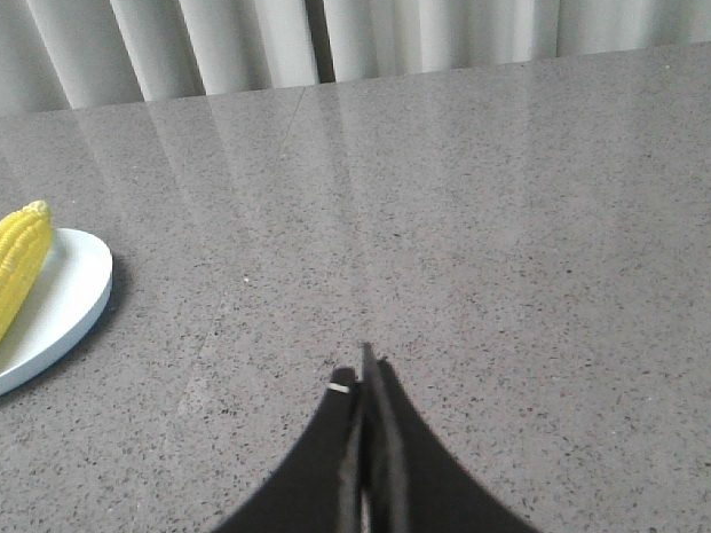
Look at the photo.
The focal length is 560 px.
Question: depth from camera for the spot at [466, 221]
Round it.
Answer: It's about 0.43 m away.

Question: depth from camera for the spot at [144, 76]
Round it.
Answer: It's about 0.74 m away.

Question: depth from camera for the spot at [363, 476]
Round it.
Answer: It's about 0.09 m away.

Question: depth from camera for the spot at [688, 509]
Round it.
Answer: It's about 0.24 m away.

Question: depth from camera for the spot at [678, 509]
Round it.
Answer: It's about 0.24 m away.

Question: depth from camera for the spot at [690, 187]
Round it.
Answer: It's about 0.43 m away.

